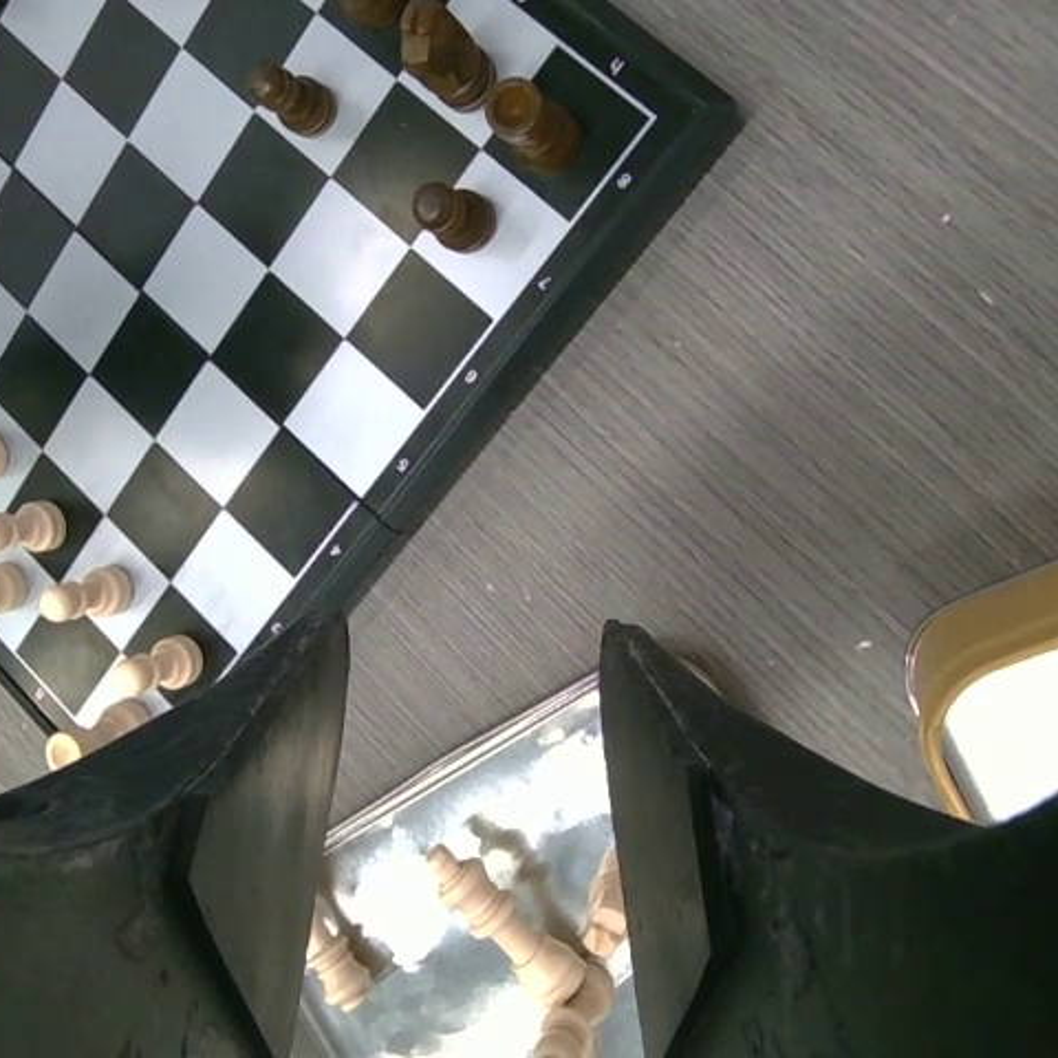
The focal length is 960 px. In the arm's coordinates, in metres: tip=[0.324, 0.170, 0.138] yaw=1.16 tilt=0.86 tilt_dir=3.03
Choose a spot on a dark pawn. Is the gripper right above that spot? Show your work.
Dark pawn: at (450, 210)
Going straight down, the gripper lands at: (616, 564)
Error right in the picture ≈ -0.035 m
Error up in the picture ≈ 0.091 m
Picture right, in the arm's axes = (cos(yaw), sin(yaw)) = (cos(1.16), sin(1.16)) = (0.399, 0.917)
Picture up, in the arm's axes = (-sin(yaw), cos(yaw)) = (-0.917, 0.399)
Move = error right × picture right + error up × picture up = -0.035 × (0.399, 0.917) + 0.091 × (-0.917, 0.399) = (-0.097, 0.004) m
Target = tip + move = (0.324, 0.170) + (-0.097, 0.004) = (0.227, 0.174) m
Distance to move = √((-0.097)² + 0.004²) = 0.097 m
Lined up (within 0.02 m)? 0.097 ≥ 0.02, so no
